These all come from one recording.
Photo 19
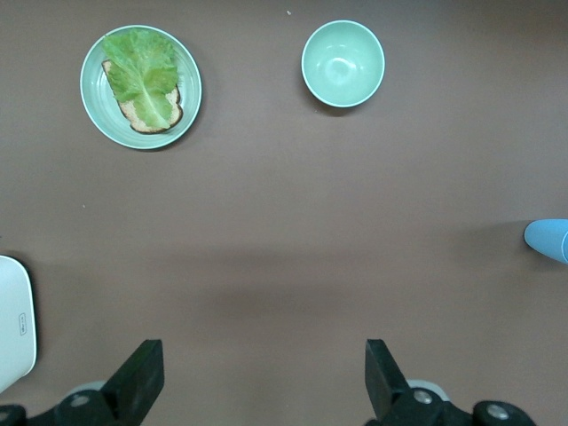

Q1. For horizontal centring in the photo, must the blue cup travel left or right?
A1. Left.

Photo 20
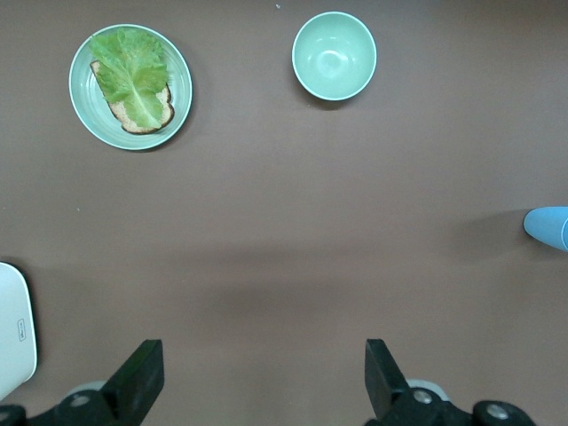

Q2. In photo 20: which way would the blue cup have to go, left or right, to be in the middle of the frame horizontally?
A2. Left.

